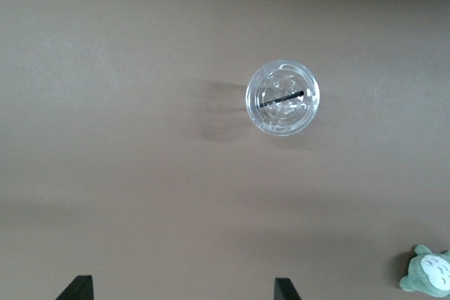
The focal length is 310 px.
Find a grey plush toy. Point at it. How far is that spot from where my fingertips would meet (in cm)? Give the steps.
Where the fingertips would meet: pixel (187, 285), depth: about 16.4 cm
Grey plush toy: pixel (432, 271), depth: about 54.2 cm
Ahead = object depth - fingertip depth = 54.2 - 16.4 = 37.8 cm
Right of the fingertips: about 41.1 cm
Down from the fingertips: about 11.6 cm
Straight-line distance = sqrt(ahead^2 + right^2 + down^2) = sqrt(37.8^2 + 41.1^2 + 11.6^2) = 57.0 cm
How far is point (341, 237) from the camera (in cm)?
58.7
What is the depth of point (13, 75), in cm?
53.6
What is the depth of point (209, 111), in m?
0.547
